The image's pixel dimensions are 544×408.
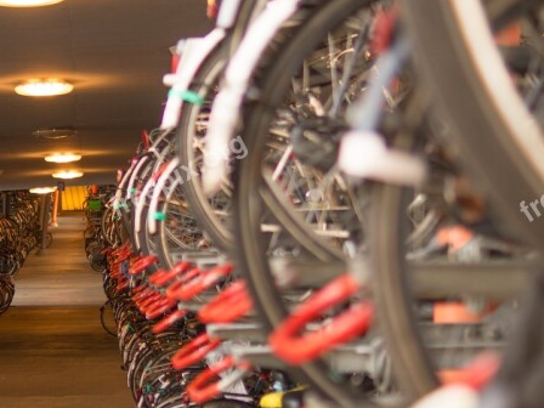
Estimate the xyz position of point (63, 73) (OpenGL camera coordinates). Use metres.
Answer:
(-2.34, 1.47, -12.83)

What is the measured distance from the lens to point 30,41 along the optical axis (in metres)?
11.0

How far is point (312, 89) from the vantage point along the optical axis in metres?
3.09

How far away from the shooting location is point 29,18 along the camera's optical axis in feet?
32.4

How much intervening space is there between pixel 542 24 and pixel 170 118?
3.58ft

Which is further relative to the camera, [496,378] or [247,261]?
[247,261]

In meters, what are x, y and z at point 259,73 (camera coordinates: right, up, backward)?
(-0.02, 0.22, -1.90)

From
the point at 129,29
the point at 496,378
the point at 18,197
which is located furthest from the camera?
the point at 18,197

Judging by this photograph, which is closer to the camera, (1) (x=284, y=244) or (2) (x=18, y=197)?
(1) (x=284, y=244)

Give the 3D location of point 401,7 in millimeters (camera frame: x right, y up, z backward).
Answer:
(117, 178, -1053)

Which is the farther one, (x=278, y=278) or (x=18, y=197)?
(x=18, y=197)

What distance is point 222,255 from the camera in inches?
122

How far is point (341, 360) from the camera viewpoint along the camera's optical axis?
223 centimetres

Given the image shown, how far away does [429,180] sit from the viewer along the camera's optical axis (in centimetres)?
147

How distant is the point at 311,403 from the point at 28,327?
16.7 metres

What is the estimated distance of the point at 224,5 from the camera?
2.38 meters

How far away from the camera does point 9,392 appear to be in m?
11.2

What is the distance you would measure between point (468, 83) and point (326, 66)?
2.02m

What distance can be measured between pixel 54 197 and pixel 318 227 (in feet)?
169

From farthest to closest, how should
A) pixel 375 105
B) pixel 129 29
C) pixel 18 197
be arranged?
pixel 18 197
pixel 129 29
pixel 375 105

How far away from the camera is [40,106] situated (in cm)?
1555

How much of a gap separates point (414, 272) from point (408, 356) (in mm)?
159

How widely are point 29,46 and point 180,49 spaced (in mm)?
8356
